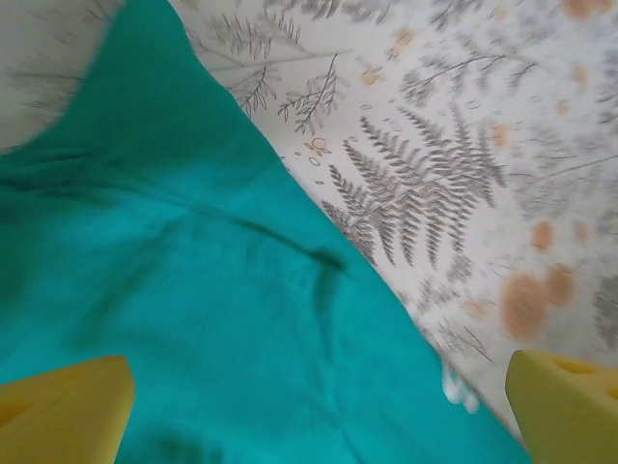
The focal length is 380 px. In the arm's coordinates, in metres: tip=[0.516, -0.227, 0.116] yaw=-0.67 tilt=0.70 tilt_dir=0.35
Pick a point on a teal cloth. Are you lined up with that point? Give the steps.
Teal cloth: at (164, 246)
Where the gripper would land, going straight down: (241, 330)
Error right in the picture ≈ -0.035 m
Error up in the picture ≈ 0.039 m
Picture right, in the arm's axes = (cos(yaw), sin(yaw)) = (cos(-0.67), sin(-0.67)) = (0.784, -0.621)
Picture up, in the arm's axes = (-sin(yaw), cos(yaw)) = (0.621, 0.784)
Move = error right · picture right + error up · picture up = -0.035 · (0.784, -0.621) + 0.039 · (0.621, 0.784) = (-0.003, 0.052) m
New position = tip + move = (0.516, -0.227) + (-0.003, 0.052) = (0.513, -0.175) m
Distance to move = √((-0.003)² + 0.052²) = 0.052 m
Lined up (within 0.02 m)? 0.052 ≥ 0.02, so no
